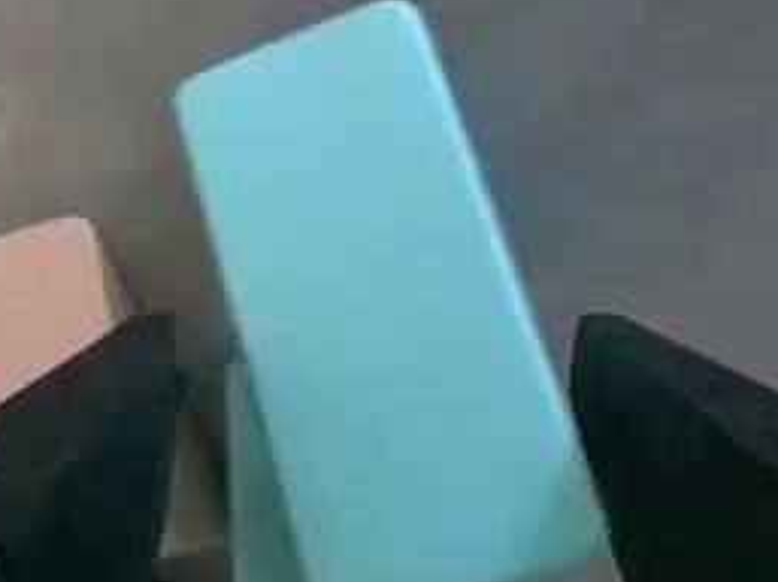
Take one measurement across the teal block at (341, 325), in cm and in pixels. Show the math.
Physical size ≈ 2.8 cm
Opposite edges: (245, 354), (515, 273)
Size in pixels = √((515 - 245)² + (354 - 273)²) = 282 px
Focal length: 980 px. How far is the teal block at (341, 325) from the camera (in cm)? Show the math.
Distance from the camera = focal length × physical size / size in pixels = 980 × 2.8 / 282 = 9.7 cm
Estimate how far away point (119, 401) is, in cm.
8.2
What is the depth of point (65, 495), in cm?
6.9
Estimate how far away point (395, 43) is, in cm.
10.4
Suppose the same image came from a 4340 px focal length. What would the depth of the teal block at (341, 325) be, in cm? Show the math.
Distance from the camera = focal length × physical size / size in pixels = 4340 × 2.8 / 282 = 43.1 cm
